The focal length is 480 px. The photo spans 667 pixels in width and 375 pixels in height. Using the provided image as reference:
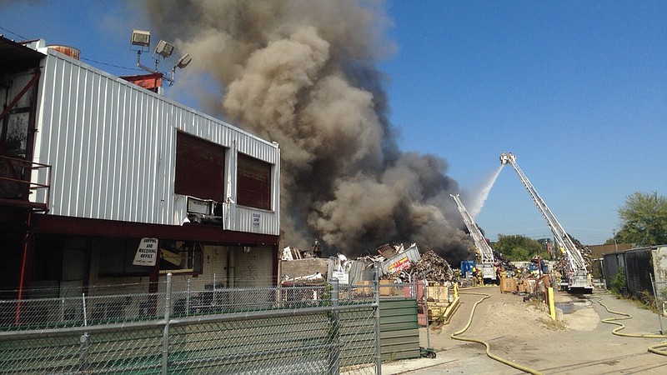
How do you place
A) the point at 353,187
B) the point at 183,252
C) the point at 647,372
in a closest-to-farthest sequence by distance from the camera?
1. the point at 647,372
2. the point at 183,252
3. the point at 353,187

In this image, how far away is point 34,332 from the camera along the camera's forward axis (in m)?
3.39

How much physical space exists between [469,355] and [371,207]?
104 feet

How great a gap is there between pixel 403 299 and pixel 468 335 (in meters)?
5.50

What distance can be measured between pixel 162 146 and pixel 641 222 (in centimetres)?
5818

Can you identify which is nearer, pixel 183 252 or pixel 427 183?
pixel 183 252

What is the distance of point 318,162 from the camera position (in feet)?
142

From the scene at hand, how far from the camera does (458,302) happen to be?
63.8 feet

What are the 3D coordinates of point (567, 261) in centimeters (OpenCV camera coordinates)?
(1879, 593, 3828)

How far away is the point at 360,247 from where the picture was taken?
44.2m

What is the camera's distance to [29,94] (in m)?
9.90

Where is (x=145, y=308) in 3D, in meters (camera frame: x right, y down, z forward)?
(-5.13, 3.31, 12.99)

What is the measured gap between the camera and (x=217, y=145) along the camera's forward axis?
1538 cm

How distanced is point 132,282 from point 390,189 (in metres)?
34.0

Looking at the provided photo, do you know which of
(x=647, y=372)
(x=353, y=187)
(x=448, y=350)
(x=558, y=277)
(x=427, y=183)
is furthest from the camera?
(x=427, y=183)

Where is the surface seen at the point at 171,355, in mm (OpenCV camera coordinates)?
(-1522, 1577, 4473)

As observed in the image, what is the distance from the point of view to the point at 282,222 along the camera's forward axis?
4350 cm

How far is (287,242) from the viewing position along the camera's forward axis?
1601 inches

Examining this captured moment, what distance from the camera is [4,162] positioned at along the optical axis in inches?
374

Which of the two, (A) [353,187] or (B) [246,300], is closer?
(B) [246,300]

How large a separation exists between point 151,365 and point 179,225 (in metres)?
9.82

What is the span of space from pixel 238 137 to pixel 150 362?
40.4 ft

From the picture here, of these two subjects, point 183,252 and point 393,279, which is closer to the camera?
point 183,252
